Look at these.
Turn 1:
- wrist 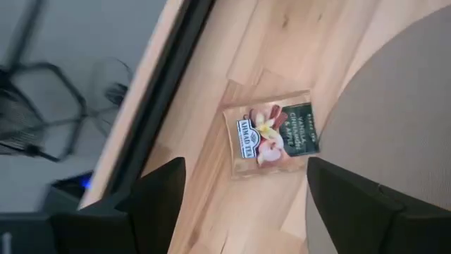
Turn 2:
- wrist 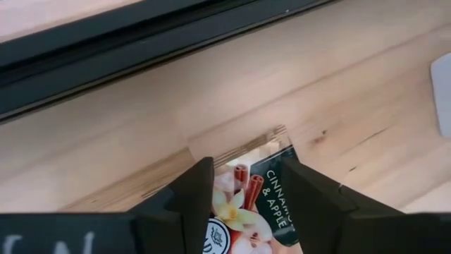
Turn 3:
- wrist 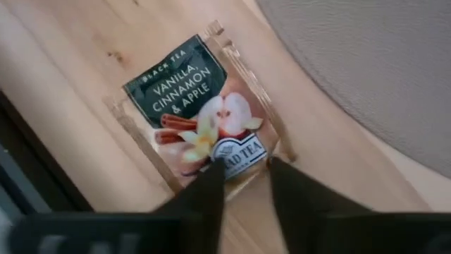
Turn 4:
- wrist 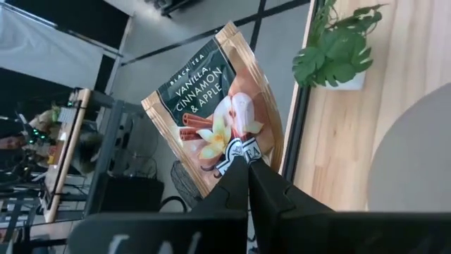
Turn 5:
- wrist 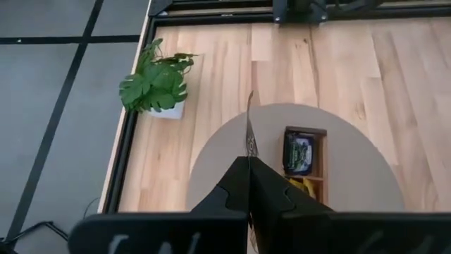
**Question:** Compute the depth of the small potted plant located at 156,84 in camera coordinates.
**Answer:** 14.8 inches

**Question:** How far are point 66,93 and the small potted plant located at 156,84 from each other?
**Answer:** 63.4 inches

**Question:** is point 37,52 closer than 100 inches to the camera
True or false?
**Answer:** true

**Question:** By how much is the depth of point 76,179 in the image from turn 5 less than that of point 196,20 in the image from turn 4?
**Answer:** 54.2 inches

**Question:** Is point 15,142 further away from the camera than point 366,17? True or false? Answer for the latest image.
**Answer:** true

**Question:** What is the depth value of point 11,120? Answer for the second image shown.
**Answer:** 3.2 inches

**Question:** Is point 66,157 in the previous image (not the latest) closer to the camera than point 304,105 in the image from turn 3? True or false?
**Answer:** false

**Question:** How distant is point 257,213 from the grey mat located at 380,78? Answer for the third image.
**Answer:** 3.0 inches

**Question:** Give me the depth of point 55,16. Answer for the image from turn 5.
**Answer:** 75.6 inches

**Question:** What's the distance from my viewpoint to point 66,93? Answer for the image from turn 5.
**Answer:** 63.1 inches

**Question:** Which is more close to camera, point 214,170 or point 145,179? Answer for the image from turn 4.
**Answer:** point 214,170

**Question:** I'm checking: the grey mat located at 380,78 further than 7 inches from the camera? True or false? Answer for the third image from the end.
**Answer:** false

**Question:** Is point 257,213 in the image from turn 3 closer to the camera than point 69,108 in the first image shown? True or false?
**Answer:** true

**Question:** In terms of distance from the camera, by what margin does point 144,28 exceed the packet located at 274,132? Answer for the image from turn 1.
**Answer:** 33.7 inches

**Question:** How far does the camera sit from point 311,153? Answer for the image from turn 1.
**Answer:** 7.6 inches

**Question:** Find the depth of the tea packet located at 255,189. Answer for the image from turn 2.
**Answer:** 4.2 inches

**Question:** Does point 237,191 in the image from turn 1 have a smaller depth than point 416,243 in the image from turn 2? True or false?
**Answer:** false

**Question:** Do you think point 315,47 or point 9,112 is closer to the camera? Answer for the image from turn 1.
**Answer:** point 315,47

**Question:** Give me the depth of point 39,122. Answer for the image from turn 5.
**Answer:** 60.1 inches

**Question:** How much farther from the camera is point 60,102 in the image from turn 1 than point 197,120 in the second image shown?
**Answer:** 38.2 inches

